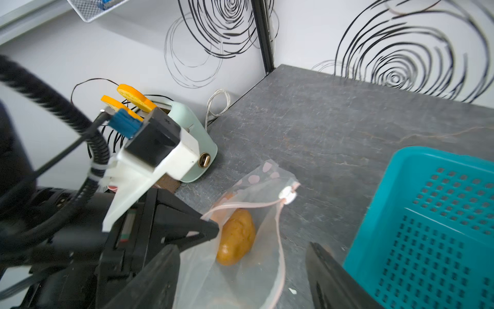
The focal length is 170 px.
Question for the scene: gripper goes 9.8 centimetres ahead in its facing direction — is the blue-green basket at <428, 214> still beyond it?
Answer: yes
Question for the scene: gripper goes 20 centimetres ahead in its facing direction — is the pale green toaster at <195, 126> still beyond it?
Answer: yes
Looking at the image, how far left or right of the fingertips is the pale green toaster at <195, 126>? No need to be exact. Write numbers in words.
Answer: left eleven centimetres
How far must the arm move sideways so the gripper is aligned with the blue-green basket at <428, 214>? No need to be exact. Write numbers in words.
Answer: right twenty-nine centimetres
